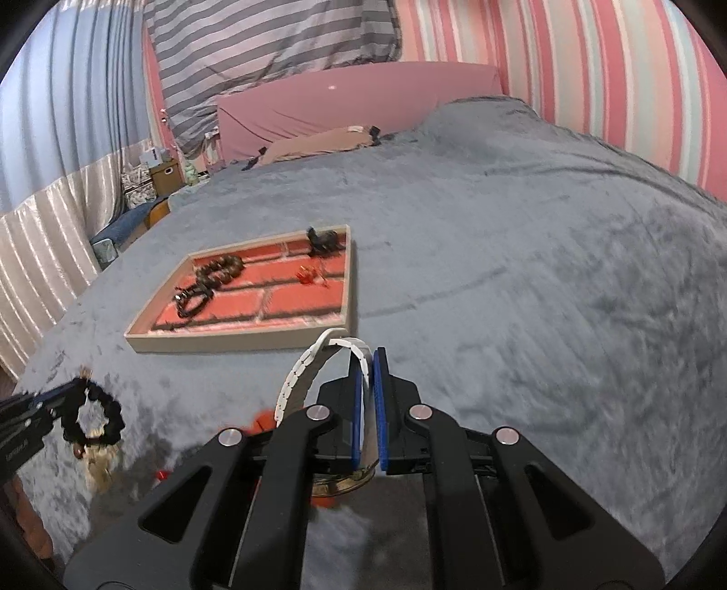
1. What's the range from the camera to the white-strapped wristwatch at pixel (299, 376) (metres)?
Roughly 0.121 m.
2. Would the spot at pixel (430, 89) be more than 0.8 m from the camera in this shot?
Yes.
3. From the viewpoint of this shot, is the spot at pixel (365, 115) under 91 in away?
Yes.
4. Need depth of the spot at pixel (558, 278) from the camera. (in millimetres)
Roughly 296 mm.
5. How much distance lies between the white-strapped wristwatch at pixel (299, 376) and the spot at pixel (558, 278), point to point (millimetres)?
Roughly 332 mm.
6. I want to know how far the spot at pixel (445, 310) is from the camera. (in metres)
Roughly 0.312 m.
